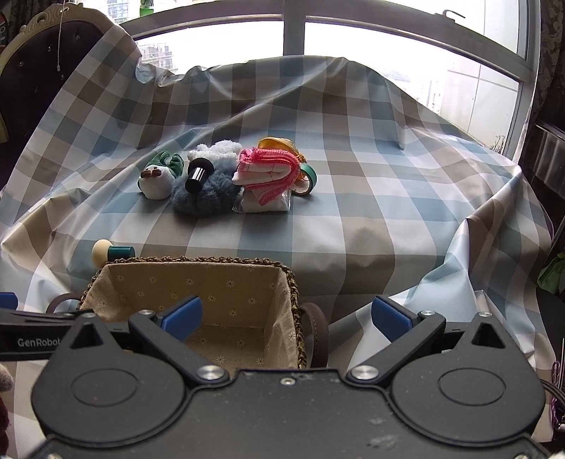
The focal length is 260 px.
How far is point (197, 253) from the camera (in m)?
0.293
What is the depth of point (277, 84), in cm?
59.6
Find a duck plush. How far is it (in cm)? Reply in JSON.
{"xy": [155, 179], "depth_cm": 33.9}
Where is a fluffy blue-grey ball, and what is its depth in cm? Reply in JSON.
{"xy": [216, 196], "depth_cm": 32.3}
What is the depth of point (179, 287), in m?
0.274
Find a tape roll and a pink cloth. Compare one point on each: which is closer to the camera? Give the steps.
Tape roll: pixel (303, 187), depth ≈ 38.8 cm
Pink cloth: pixel (267, 172), depth ≈ 31.2 cm
Comparison: 31.2 < 38.8
Closer to the camera: pink cloth
